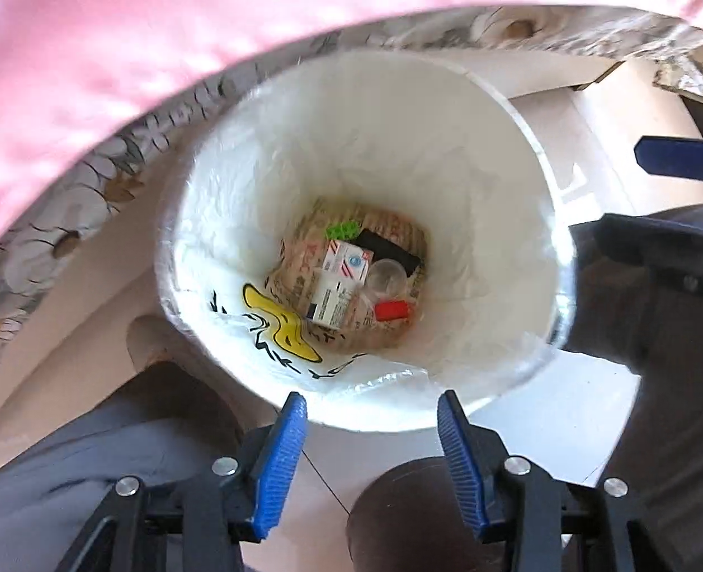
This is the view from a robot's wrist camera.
1. Judging from the image, how far is the spot at (205, 221) from the spot at (547, 340), in inches? Answer in JSON.
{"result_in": 8.7}
2. In this picture, how far from the camera is the spot at (205, 221), in inches? Answer in JSON.
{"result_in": 8.0}
3. Which sits in front relative to the camera, the spot at (558, 103) or the spot at (547, 340)? Answer in JSON.
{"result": "spot at (547, 340)"}
4. In the actual world, the spot at (558, 103) is how far from the spot at (133, 185), in inches? Answer in JSON.
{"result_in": 29.2}
5. Guess how far the spot at (479, 68) is from the lens. I need it in inches. Answer in JSON.
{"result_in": 11.9}
